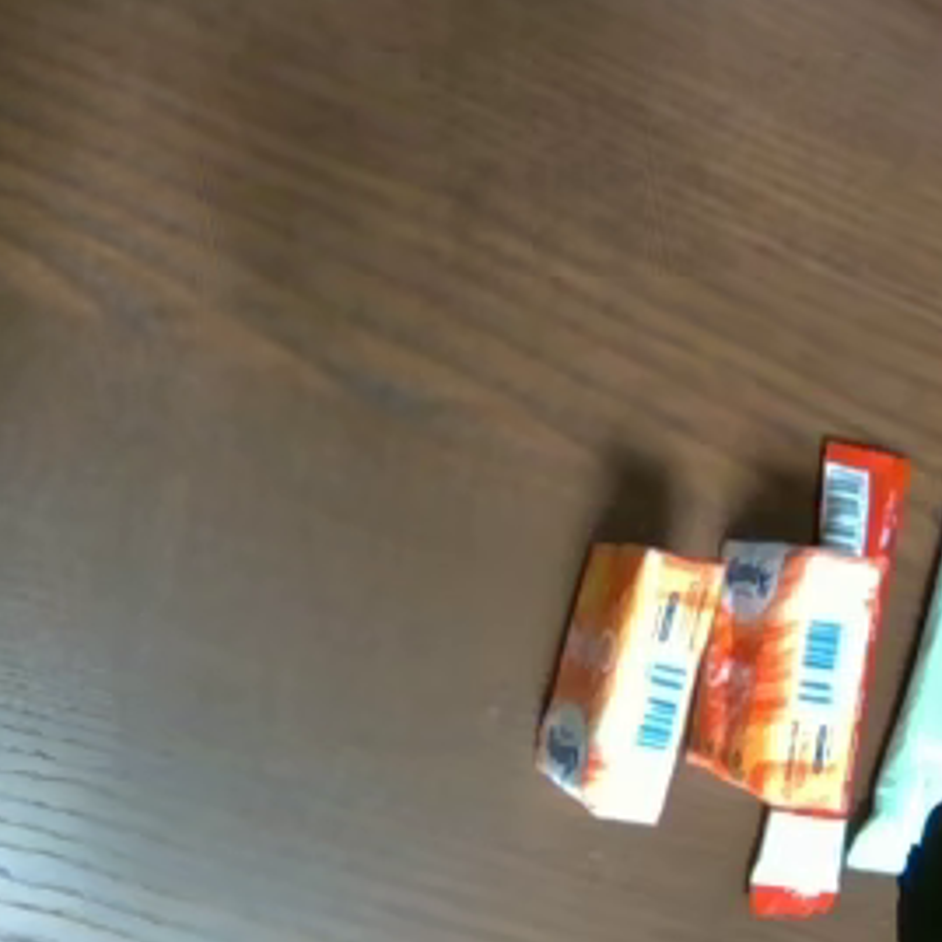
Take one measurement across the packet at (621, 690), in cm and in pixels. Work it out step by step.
True span ≈ 7.4 cm
Edges: (590, 811), (659, 550)
Apparent span = sqrt((659 - 590)^2 + (811 - 550)^2) = 270 px
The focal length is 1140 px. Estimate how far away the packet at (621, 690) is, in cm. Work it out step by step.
Depth = focal length * true span / apparent span = 1140 * 7.4 / 270 = 31.2 cm
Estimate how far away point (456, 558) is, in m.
0.356
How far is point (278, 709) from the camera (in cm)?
34.3
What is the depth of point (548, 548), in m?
0.363
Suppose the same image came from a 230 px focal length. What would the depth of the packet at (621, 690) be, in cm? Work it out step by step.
Depth = focal length * true span / apparent span = 230 * 7.4 / 270 = 6.3 cm
